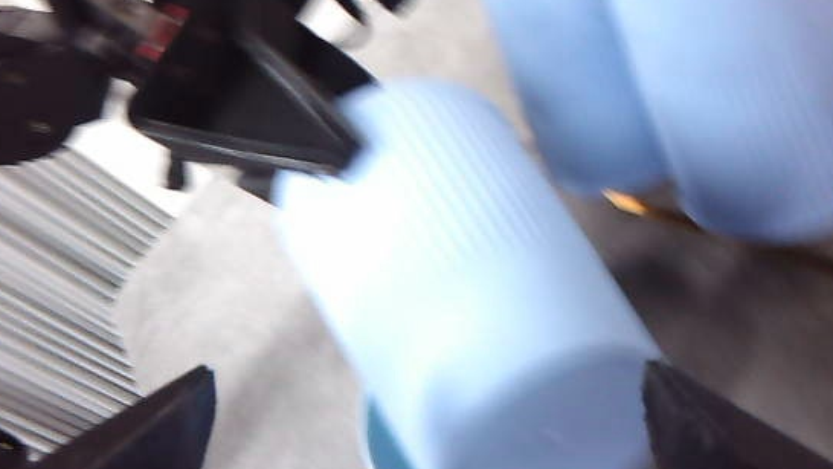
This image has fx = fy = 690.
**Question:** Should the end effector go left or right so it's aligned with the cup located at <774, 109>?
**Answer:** right

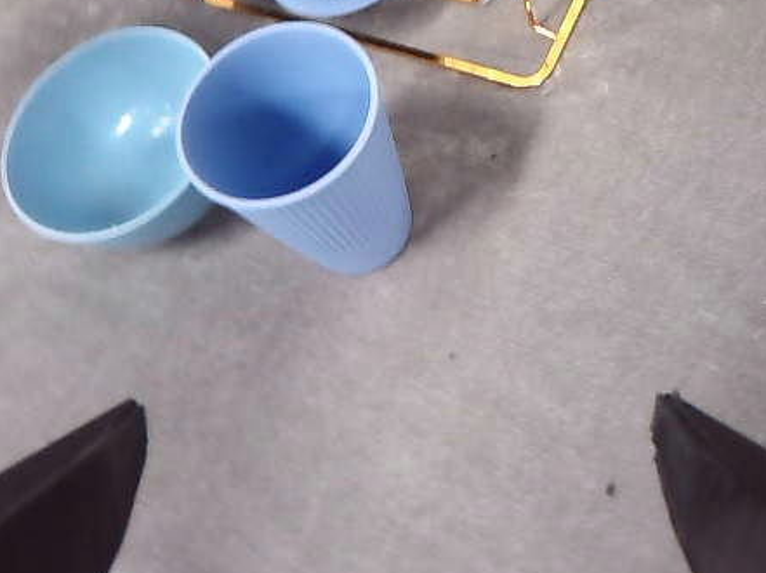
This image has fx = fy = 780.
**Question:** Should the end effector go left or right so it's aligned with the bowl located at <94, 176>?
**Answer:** left

